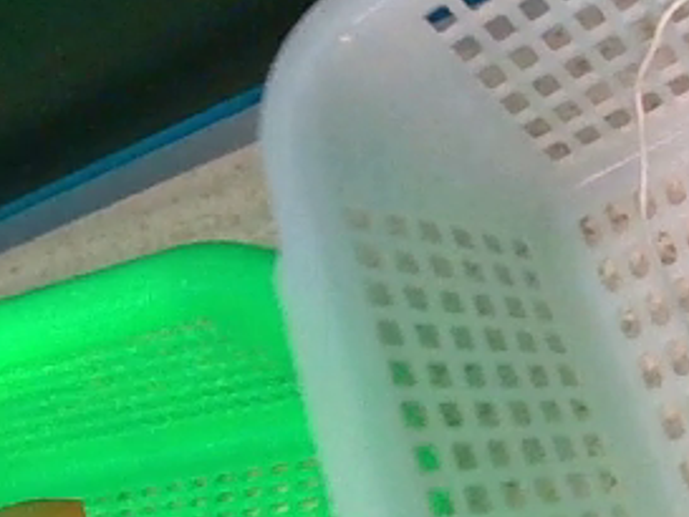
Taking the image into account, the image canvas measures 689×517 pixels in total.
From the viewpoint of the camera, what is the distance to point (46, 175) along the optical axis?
0.47 m

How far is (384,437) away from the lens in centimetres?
22.2

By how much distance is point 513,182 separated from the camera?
0.29 m

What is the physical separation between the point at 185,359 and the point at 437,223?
0.10 metres

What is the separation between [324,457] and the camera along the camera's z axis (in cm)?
22.4

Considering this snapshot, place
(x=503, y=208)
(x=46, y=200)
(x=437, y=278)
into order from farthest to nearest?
1. (x=46, y=200)
2. (x=503, y=208)
3. (x=437, y=278)

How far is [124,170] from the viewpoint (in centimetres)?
44.2

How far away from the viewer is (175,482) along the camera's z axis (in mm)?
374

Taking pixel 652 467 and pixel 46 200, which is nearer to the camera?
pixel 652 467

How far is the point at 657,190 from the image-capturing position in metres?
0.29

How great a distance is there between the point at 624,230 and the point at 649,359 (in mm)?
39

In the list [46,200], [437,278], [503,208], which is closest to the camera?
[437,278]

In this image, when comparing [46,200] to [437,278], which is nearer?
[437,278]

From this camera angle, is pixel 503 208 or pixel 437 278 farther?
pixel 503 208

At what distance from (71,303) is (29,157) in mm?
182

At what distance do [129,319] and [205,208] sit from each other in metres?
0.12

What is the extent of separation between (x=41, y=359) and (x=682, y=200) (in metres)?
0.20

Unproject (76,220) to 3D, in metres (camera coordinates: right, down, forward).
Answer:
(-0.118, -0.018, 0.447)

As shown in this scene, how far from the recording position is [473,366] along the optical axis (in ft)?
0.82

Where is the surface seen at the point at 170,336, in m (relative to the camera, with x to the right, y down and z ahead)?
(-0.050, 0.022, 0.294)

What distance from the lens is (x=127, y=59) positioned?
1.282 feet

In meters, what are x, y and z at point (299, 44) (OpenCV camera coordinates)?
(-0.012, -0.056, 0.254)

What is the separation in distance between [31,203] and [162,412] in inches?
6.53
